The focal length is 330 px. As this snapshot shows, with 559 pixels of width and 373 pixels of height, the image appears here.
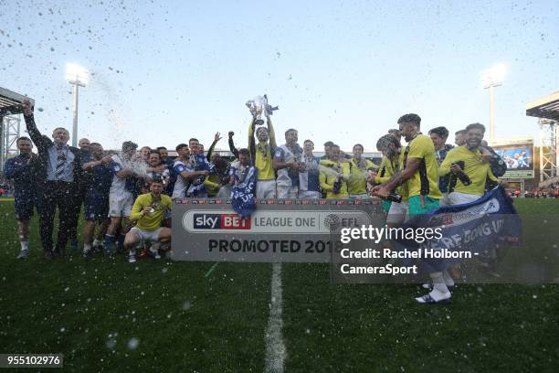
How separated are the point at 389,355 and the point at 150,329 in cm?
207

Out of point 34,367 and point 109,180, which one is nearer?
point 34,367

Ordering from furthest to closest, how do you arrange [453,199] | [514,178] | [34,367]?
[514,178] → [453,199] → [34,367]

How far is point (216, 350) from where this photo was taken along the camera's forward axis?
103 inches

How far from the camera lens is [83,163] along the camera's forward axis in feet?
20.2

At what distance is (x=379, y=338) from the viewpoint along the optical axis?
2803 millimetres

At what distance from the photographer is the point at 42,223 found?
541 cm

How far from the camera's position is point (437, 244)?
377 cm

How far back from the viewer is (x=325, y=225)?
17.4 ft

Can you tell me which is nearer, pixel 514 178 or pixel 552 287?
pixel 552 287

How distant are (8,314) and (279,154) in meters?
4.62

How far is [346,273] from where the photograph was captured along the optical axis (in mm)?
4570

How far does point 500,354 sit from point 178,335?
8.61ft

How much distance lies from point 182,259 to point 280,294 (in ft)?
7.64

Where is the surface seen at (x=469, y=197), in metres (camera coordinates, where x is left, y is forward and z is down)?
(-2.86, 4.98, 0.16)

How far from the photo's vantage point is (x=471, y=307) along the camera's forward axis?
352cm

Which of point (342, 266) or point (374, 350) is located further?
point (342, 266)

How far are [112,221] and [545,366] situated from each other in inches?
239

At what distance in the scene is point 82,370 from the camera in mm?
2379

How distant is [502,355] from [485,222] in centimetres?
243

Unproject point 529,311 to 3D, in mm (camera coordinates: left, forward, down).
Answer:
(-2570, 3395, 1283)

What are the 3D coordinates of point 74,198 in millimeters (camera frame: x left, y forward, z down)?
(3542, 5699, 213)

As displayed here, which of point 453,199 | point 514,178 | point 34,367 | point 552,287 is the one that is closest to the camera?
point 34,367
